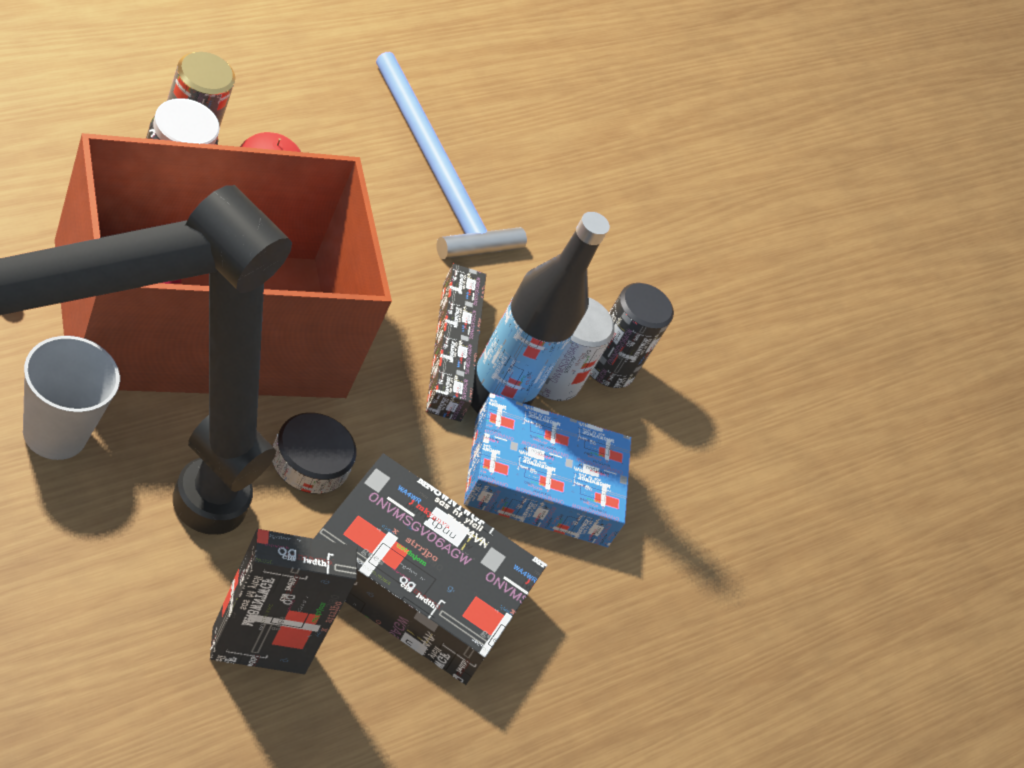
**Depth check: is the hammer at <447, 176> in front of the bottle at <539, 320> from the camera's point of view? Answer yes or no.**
No.

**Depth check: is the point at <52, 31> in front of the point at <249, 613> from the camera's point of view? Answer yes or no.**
No.

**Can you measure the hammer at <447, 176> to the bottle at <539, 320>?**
1.2ft.

